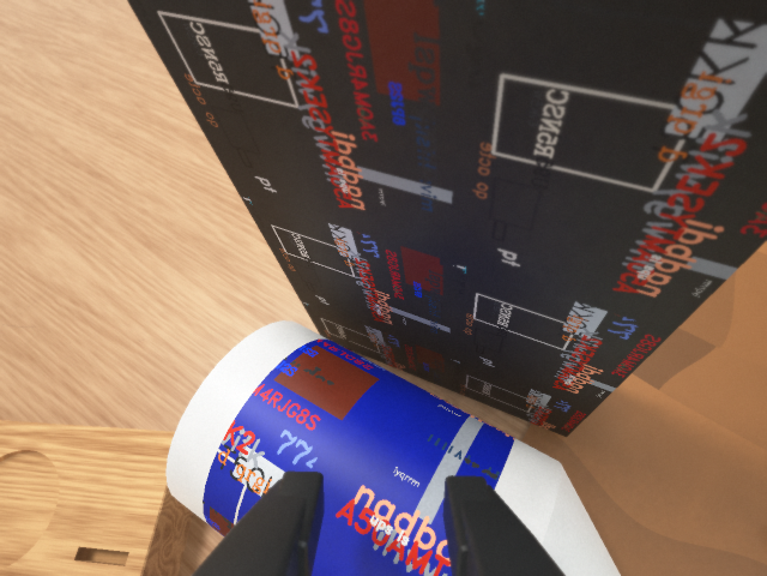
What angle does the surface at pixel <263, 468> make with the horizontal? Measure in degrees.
17°.

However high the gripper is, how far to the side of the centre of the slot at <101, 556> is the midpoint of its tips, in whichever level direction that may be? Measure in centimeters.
10 centimeters.

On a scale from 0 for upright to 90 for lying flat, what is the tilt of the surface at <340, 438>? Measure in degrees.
81°.

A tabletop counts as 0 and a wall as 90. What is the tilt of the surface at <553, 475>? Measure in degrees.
49°.

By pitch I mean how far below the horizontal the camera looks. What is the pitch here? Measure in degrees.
60°.

